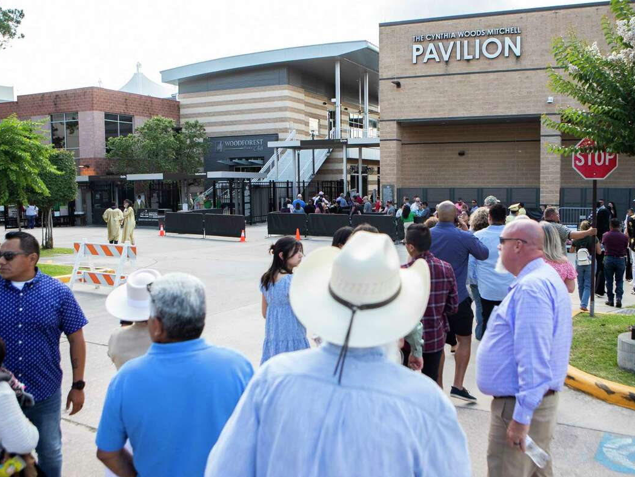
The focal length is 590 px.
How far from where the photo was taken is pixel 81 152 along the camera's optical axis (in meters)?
40.7

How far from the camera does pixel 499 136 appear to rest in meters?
29.4

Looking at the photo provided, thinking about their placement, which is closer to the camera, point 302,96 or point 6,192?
point 6,192

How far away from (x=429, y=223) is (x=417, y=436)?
553 centimetres

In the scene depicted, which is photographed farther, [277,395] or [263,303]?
[263,303]

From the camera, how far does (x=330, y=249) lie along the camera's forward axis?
2157 mm

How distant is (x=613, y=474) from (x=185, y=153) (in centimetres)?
3921

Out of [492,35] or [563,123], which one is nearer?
[563,123]

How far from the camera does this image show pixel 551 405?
3283mm

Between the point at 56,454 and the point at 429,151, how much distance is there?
28.2 metres

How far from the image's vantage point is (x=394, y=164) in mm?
28468

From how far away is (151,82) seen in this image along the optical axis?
200 ft

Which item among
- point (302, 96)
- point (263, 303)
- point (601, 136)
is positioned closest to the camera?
point (263, 303)

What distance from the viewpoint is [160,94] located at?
6103 centimetres

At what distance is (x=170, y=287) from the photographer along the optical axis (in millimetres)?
2399

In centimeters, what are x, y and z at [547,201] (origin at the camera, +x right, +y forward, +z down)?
(1009, 2597, -161)

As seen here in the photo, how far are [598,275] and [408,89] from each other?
17850 mm

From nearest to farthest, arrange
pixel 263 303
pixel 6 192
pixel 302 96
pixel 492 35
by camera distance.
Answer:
pixel 263 303
pixel 6 192
pixel 492 35
pixel 302 96

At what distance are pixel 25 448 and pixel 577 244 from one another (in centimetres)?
949

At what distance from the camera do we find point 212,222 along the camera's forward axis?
24259 millimetres

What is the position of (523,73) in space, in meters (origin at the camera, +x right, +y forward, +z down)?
(9.04, 25.91, -7.24)

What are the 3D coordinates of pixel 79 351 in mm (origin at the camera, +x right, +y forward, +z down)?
(-1601, 3922, 759)

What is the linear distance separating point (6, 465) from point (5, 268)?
4.53 feet
